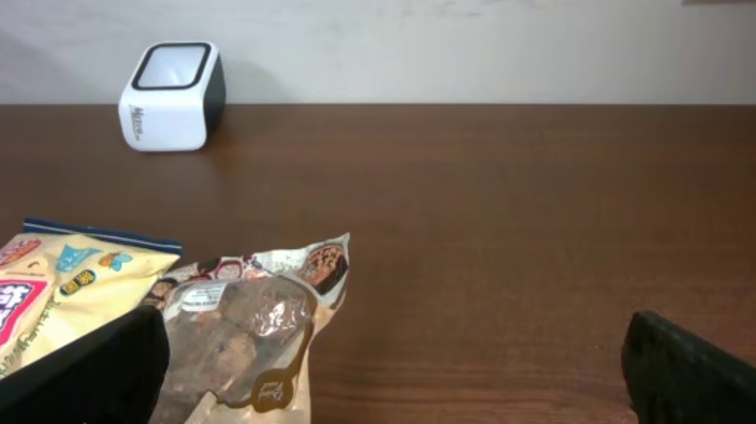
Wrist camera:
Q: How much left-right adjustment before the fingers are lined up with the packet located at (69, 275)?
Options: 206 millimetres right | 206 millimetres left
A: 206 millimetres left
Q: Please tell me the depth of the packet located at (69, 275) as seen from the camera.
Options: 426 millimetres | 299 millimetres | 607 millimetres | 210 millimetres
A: 299 millimetres
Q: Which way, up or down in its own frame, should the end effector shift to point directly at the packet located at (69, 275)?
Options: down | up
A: down
